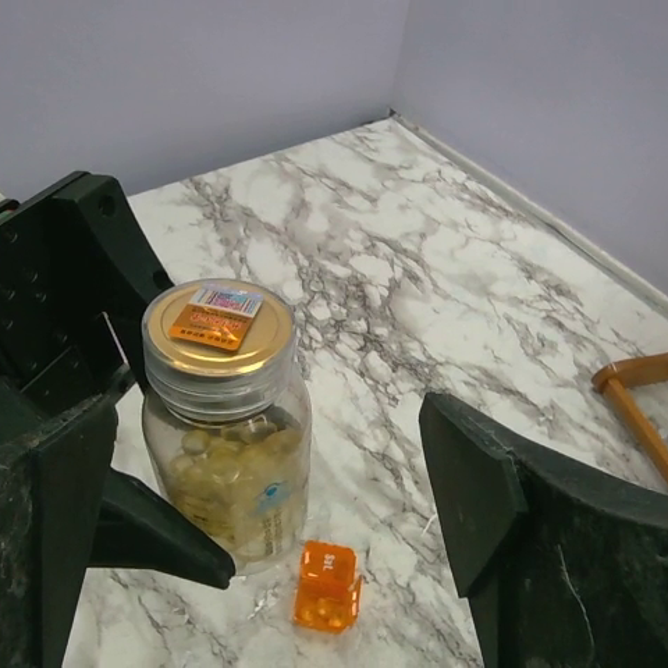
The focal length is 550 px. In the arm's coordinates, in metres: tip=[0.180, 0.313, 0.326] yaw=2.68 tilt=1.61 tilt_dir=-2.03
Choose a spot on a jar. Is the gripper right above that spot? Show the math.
Jar: pixel (227, 411)
Going straight down, the gripper lands at: (268, 403)
Error right in the image ≈ -0.010 m
Error up in the image ≈ -0.007 m
Image right, in the arm's axes = (cos(yaw), sin(yaw)) = (cos(2.68), sin(2.68)) = (-0.895, 0.445)
Image up, in the arm's axes = (-sin(yaw), cos(yaw)) = (-0.445, -0.895)
Move = error right × image right + error up × image up = -0.010 × (-0.895, 0.445) + (-0.007) × (-0.445, -0.895) = (0.012, 0.002) m
Target = tip + move = (0.180, 0.313) + (0.012, 0.002) = (0.192, 0.315) m
Distance to move = √(0.012² + 0.002²) = 0.012 m
Lined up (within 0.02 m)? 0.012 < 0.02, so yes
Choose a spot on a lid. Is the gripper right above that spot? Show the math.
Lid: pixel (209, 383)
Going straight down, the gripper lands at: (268, 403)
Error right in the image ≈ -0.014 m
Error up in the image ≈ -0.007 m (measured parallel to the ground, though from here the point appears above the landing spot)
Image right, in the arm's axes = (cos(yaw), sin(yaw)) = (cos(2.68), sin(2.68)) = (-0.895, 0.445)
Image up, in the arm's axes = (-sin(yaw), cos(yaw)) = (-0.445, -0.895)
Move = error right × image right + error up × image up = -0.014 × (-0.895, 0.445) + (-0.007) × (-0.445, -0.895) = (0.016, 0.000) m
Target = tip + move = (0.180, 0.313) + (0.016, 0.000) = (0.196, 0.313) m
Distance to move = √(0.016² + 0.000²) = 0.016 m
Lined up (within 0.02 m)? 0.016 < 0.02, so yes
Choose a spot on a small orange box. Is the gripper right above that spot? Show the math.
Small orange box: pixel (329, 587)
Going straight down, the gripper lands at: (268, 403)
Error right in the image ≈ 0.054 m
Error up in the image ≈ 0.040 m (measured parallel to the ground, though from here the point appears below the landing spot)
Image right, in the arm's axes = (cos(yaw), sin(yaw)) = (cos(2.68), sin(2.68)) = (-0.895, 0.445)
Image up, in the arm's axes = (-sin(yaw), cos(yaw)) = (-0.445, -0.895)
Move = error right × image right + error up × image up = 0.054 × (-0.895, 0.445) + 0.040 × (-0.445, -0.895) = (-0.066, -0.012) m
Target = tip + move = (0.180, 0.313) + (-0.066, -0.012) = (0.114, 0.301) m
Distance to move = √((-0.066)² + (-0.012)²) = 0.067 m
Lined up (within 0.02 m)? 0.067 ≥ 0.02, so no
